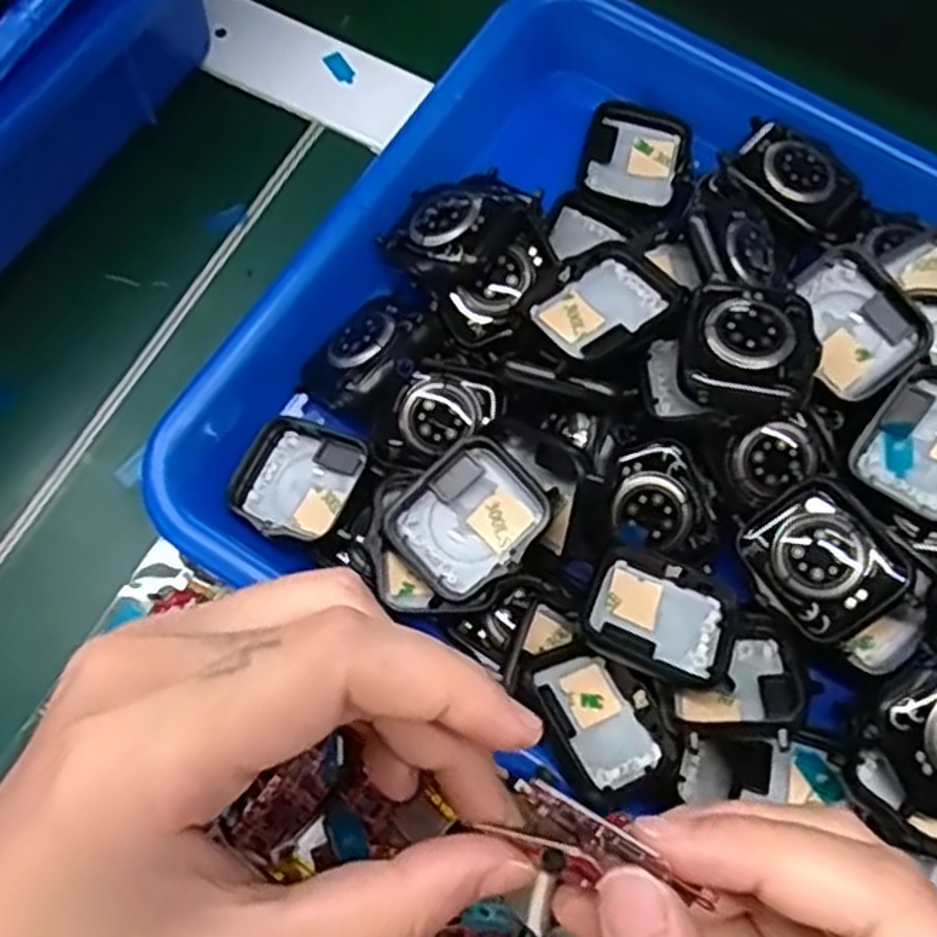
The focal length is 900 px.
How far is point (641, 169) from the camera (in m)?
0.313
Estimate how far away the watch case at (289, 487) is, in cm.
27.5
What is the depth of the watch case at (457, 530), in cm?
25.7
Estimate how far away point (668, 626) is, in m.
0.248
